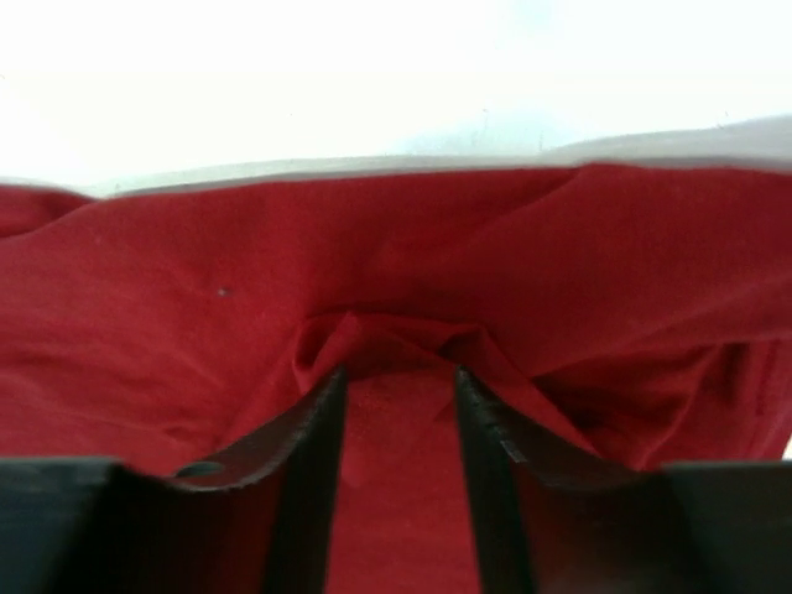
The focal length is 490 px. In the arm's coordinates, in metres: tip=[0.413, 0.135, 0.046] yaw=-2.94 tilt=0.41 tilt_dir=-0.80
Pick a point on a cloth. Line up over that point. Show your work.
Cloth: at (616, 297)
Spot straight below the gripper: (414, 330)
Gap right in the picture ≈ 0.060 m
Gap up in the picture ≈ 0.021 m
Picture right, in the arm's axes = (cos(yaw), sin(yaw)) = (cos(-2.94), sin(-2.94)) = (-0.980, -0.200)
Picture up, in the arm's axes = (-sin(yaw), cos(yaw)) = (0.200, -0.980)
Move = gap right × picture right + gap up × picture up = 0.060 × (-0.980, -0.200) + 0.021 × (0.200, -0.980) = (-0.055, -0.033) m
New position = tip + move = (0.413, 0.135) + (-0.055, -0.033) = (0.358, 0.102) m
Distance to move = √((-0.055)² + (-0.033)²) = 0.064 m
Lined up before moving (within 0.02 m)? 0.064 ≥ 0.02, so no
